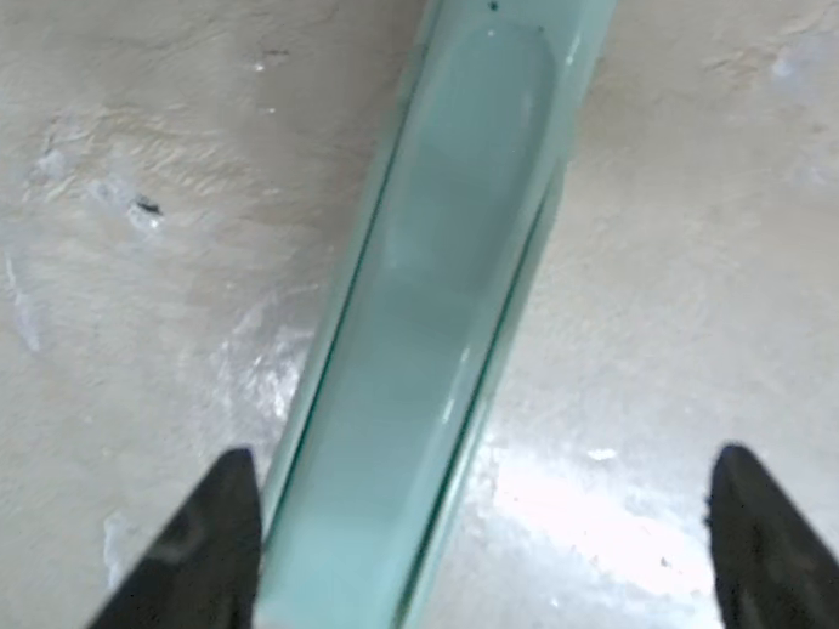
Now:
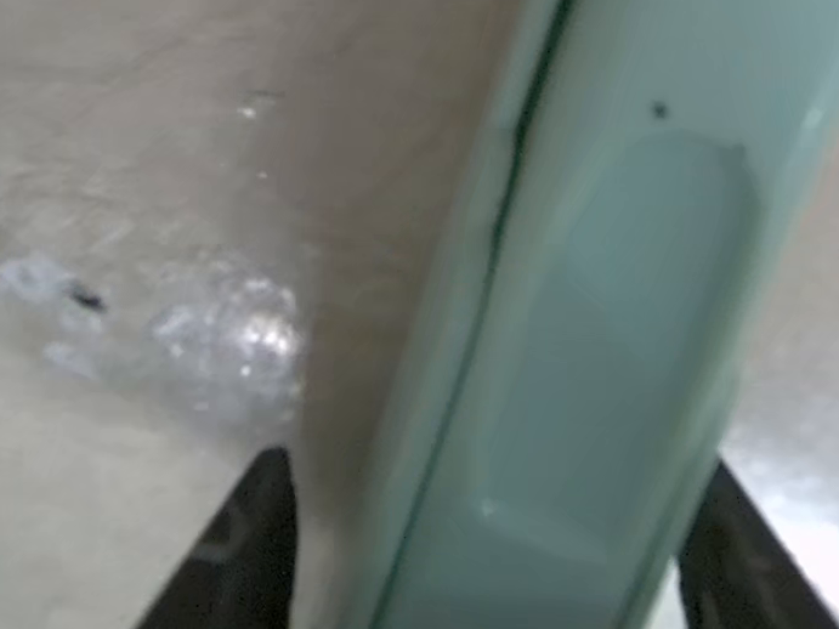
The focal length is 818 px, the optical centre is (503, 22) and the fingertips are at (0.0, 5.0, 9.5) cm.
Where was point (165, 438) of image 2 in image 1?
[204, 311]
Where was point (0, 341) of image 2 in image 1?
[86, 241]
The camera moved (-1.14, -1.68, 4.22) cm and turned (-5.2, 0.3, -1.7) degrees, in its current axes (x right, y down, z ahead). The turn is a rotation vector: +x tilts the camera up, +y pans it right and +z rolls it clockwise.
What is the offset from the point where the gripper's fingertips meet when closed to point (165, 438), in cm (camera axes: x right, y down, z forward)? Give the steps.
Match in image 1: (204, 311)
Lens distortion: small
Without the rotation = (204, 311) rotated by (5.2, -0.3, 1.7) degrees = (200, 222)
Disparity in y = 222 - 438 = -216 px
Pixels from centre = 222 - 22 = 200 px
Depth = (focal length × move down - pixels from centre × move ahead) / disparity = (818 × (-1.68) - 200 × 4.22) / (-216) = (-1374.24 - 844) / (-216) = -2218.24 / (-216) = 10.3 cm
Right of the camera ≈ -4.2 cm
Down from the camera ≈ 4.9 cm
From the fingertips = (right, down, depth) - fingertips = (-4.2, 4.9, 10.3) - (0.0, 5.0, 9.5) = (-4.2, -0.1, 0.8) cm
Between the fingers? maybe
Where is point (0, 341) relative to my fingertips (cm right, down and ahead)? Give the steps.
Match in image 1: (86, 241)
Lens distortion: small
Without the rotation = (86, 241) rotated by (5.2, -0.3, 1.7) degrees = (84, 151)
Disparity in y = 151 - 341 = -190 px
Pixels from centre = 151 - 22 = 129 px
Depth = (focal length × move down - pixels from centre × move ahead) / disparity = (818 × (-1.68) - 129 × 4.22) / (-190) = (-1374.24 - 544.38) / (-190) = -1918.62 / (-190) = 10.1 cm
Right of the camera ≈ -6.2 cm
Down from the camera ≈ 3.7 cm
From the fingertips = (right, down, depth) - fingertips = (-6.2, 3.7, 10.1) - (0.0, 5.0, 9.5) = (-6.2, -1.3, 0.6) cm
Between the fingers? no
